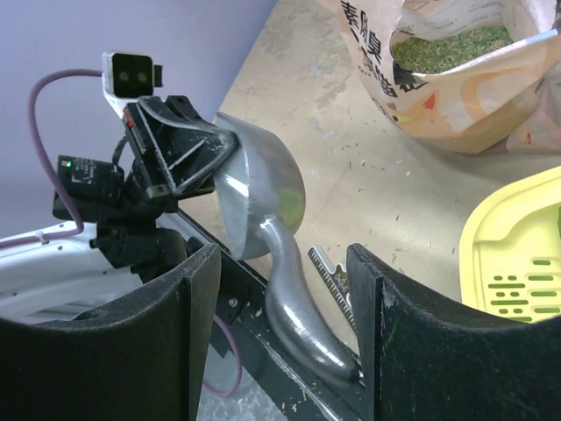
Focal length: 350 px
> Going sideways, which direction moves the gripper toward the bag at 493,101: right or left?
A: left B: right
B: right
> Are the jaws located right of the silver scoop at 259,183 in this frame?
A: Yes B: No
A: Yes
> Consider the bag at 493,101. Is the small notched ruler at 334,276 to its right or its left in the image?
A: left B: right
A: left
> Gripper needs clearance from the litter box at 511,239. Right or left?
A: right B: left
B: left
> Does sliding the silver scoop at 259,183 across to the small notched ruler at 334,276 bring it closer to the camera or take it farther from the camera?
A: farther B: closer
A: farther
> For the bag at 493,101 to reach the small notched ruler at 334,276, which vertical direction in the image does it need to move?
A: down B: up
A: down
